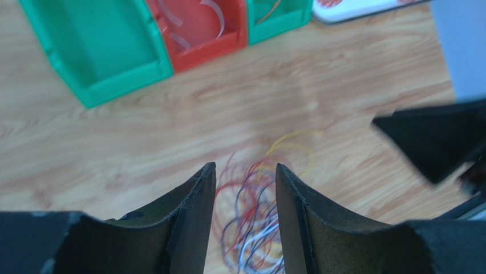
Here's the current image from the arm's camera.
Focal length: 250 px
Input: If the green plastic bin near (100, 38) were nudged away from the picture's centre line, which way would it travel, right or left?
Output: left
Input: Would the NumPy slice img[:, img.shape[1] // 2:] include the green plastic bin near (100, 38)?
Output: no
